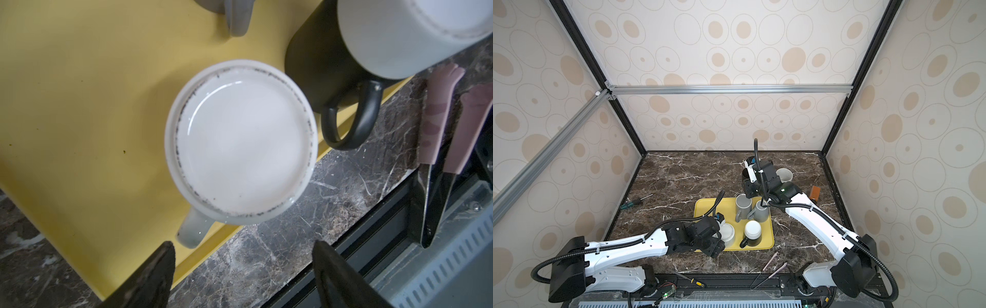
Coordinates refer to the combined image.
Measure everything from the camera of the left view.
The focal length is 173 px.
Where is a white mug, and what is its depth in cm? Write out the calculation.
Position in the image: (241, 141)
Edge pixels: (166, 160), (317, 139)
Span in pixels = sqrt((317 - 166)^2 + (160 - 139)^2) = 152 px
True span: about 7.9 cm
Depth = focal length * true span / span in pixels = 173 * 7.9 / 152 = 9.0 cm
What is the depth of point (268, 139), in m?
0.088
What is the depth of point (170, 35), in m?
0.155
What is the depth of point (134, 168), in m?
0.154
